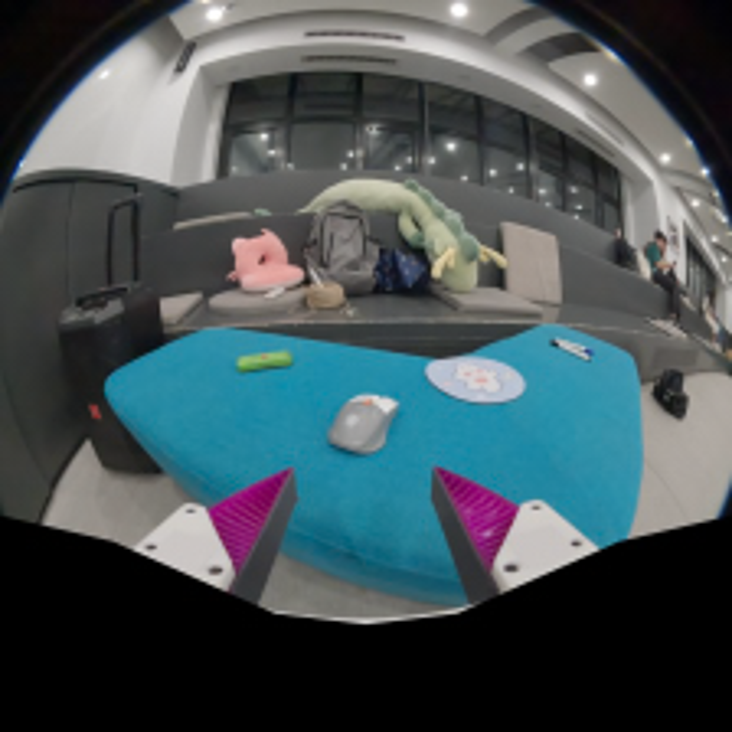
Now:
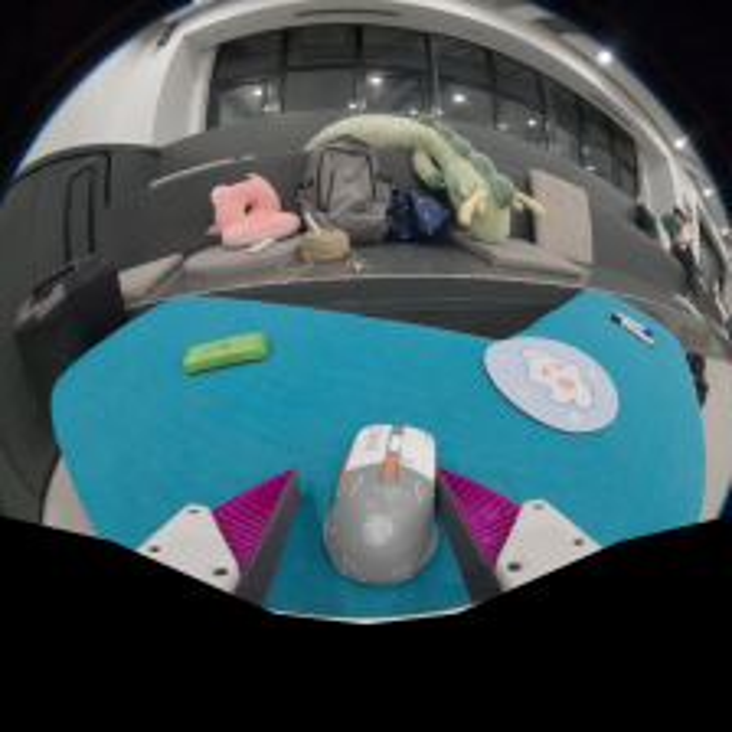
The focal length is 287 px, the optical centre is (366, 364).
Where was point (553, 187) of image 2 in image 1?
[523, 237]
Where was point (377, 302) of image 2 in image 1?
[364, 340]
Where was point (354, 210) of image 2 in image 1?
[348, 267]
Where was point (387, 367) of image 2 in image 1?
[364, 371]
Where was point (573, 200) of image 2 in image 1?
[542, 246]
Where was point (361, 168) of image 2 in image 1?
[355, 231]
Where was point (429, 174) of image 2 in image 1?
[411, 234]
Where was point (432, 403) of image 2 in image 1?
[388, 387]
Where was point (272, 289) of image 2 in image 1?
[286, 327]
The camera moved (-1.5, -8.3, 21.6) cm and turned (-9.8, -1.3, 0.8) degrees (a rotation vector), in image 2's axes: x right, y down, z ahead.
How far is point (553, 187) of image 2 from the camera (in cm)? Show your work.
Match in image 1: (523, 237)
Lens distortion: too large to triangulate
Estimated depth ≈ 100.1 cm
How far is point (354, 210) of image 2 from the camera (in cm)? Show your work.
Match in image 1: (348, 267)
Lens distortion: too large to triangulate
Estimated depth ≈ 89.7 cm
